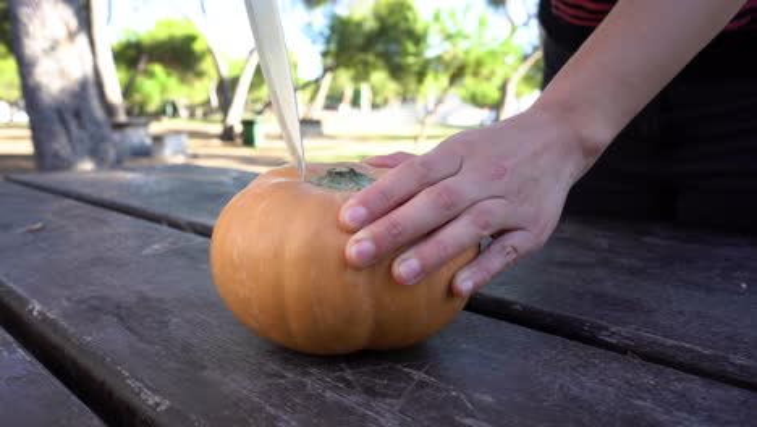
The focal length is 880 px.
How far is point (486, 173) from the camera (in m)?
0.614
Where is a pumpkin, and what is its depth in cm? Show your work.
Position in the image: (314, 267)
Edges: (220, 215), (434, 332)
Span in pixels = √((434 - 220)² + (332 - 215)²) = 244 px
Physical span ≈ 16.5 cm
Distance = focal length · physical span / span in pixels = 880 · 16.5 / 244 = 59.5 cm
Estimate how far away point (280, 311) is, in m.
0.592
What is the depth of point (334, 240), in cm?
58.5
